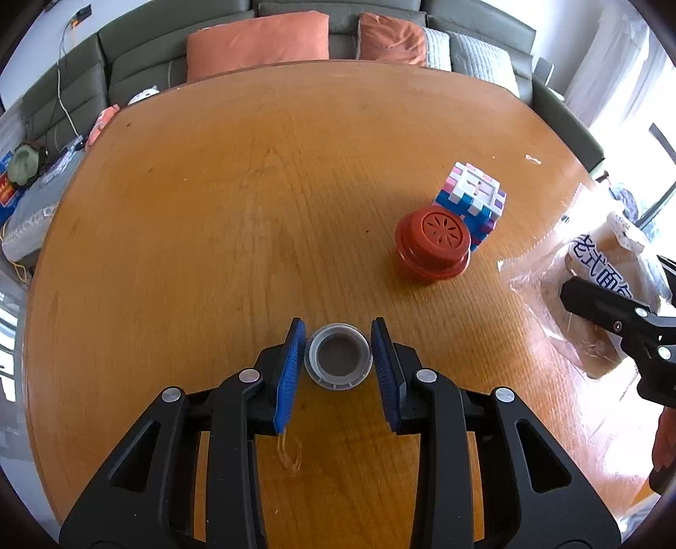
Q1. In terms of distance from the camera, does the small grey plastic cap located at 338,359 exceed pixel 526,198?
A1. No

Q2. In terms of distance from the camera, does the red round lid located at 433,243 exceed the round wooden table located at 203,220?
A2. No

Q3. In terms of distance from the camera, does pixel 382,106 exceed the pastel block cube located at 475,199?
A3. Yes

Q4. In terms of distance from the camera, does pixel 448,332 exceed pixel 442,140?
A4. No

Q5. In terms of distance from the camera, does pixel 351,415 exceed pixel 448,331?
A5. No

Q6. Give me the range from the camera to pixel 549,355. (Unit: centimetres) No need to be exact. Digits only.
A6. 13

